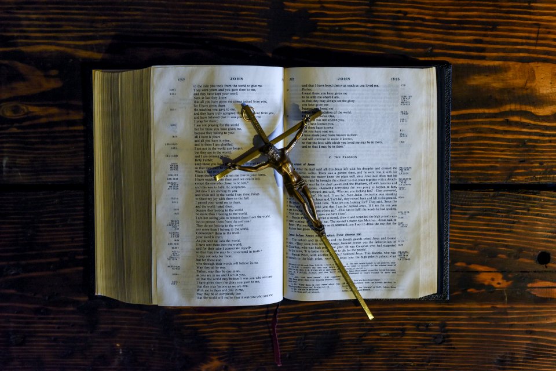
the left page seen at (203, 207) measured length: 21.3 cm.
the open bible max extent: 31.5 cm.
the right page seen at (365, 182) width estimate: 11.8 cm.
